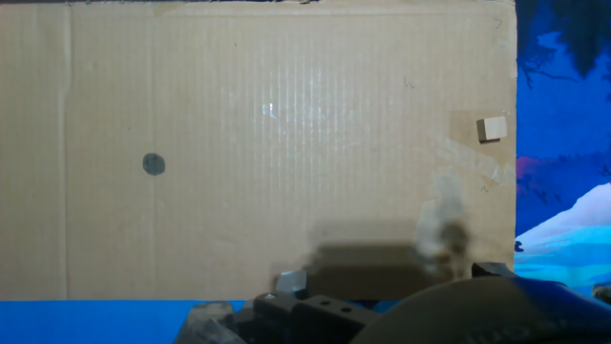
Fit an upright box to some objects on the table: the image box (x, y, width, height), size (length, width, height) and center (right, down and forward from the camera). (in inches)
1. wooden cube: [476, 117, 32, 25]; [0.8, 0.8, 1.0]; [6.8, -1.6, 16.0] in

